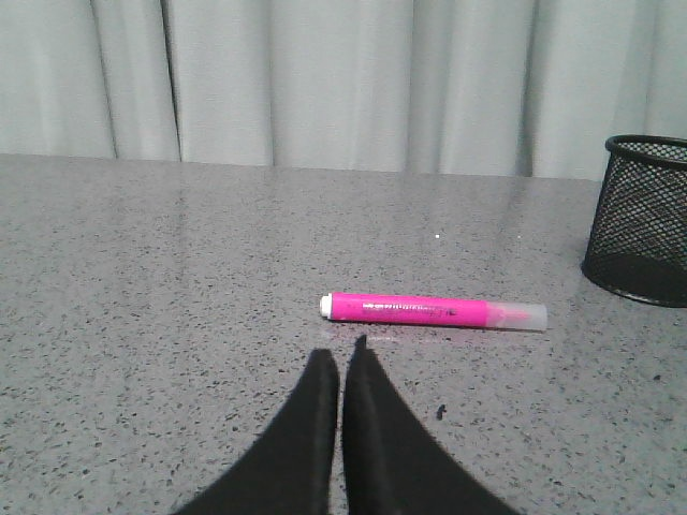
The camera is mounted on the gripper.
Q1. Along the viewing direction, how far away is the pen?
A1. The pen sits about 309 mm away.

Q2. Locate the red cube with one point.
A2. I don't see the red cube anywhere in the frame.

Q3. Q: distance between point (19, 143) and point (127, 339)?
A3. It's about 421 mm.

